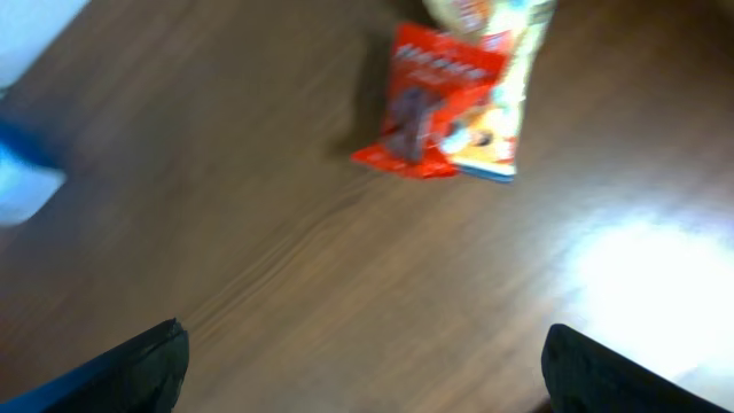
Looking through the wrist camera, the vertical separation between the gripper's forward line and the orange pack is 1.4 inches up.
Centering the tool tip on the orange pack calls for a sideways translation of 2.9 inches to the right.
The approach depth from the fingertips to the orange pack is about 11.8 inches.
